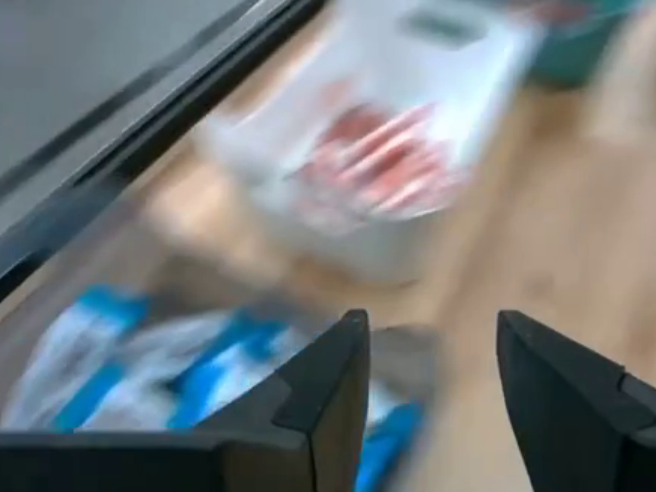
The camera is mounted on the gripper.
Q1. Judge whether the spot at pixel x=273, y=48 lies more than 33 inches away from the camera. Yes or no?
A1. No.

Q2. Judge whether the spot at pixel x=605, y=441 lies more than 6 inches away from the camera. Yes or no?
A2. No.

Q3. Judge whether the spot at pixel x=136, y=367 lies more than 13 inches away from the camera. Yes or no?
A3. No.

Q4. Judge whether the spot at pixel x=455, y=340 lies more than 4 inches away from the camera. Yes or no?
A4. Yes.

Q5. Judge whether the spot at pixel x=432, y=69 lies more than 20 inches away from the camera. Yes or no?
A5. No.

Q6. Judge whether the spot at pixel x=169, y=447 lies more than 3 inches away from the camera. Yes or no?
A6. No.

